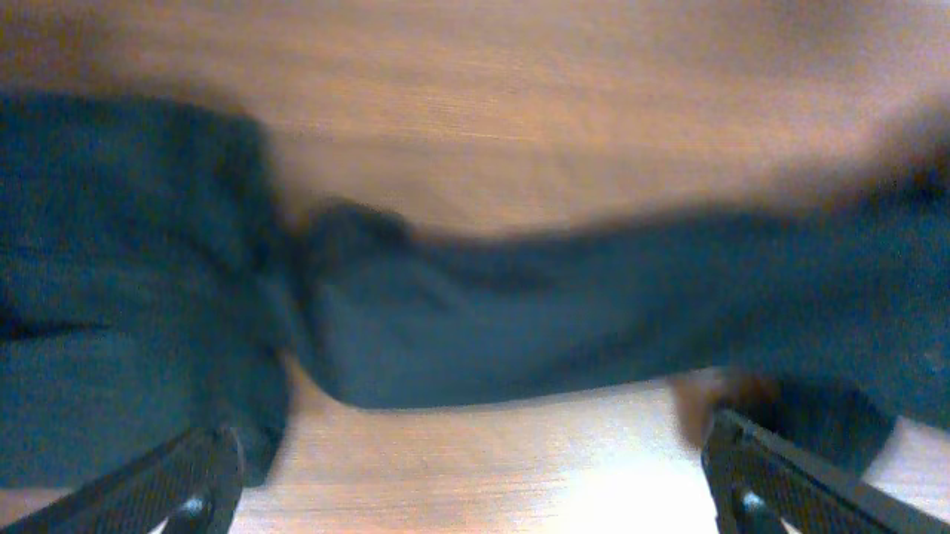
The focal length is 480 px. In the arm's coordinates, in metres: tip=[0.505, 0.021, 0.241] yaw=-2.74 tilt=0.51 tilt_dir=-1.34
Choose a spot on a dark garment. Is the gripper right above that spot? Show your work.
Dark garment: pixel (164, 287)
Spot straight below the gripper: (442, 332)
Error right in the image ≈ -0.147 m
Error up in the image ≈ 0.029 m
Image right, in the arm's axes = (cos(yaw), sin(yaw)) = (cos(-2.74), sin(-2.74)) = (-0.920, -0.391)
Image up, in the arm's axes = (-sin(yaw), cos(yaw)) = (0.391, -0.920)
Move = error right × image right + error up × image up = -0.147 × (-0.920, -0.391) + 0.029 × (0.391, -0.920) = (0.147, 0.031) m
New position = tip + move = (0.505, 0.021) + (0.147, 0.031) = (0.652, 0.052) m
Distance to move = √(0.147² + 0.031²) = 0.150 m
Lined up (within 0.02 m)? 0.150 ≥ 0.02, so no
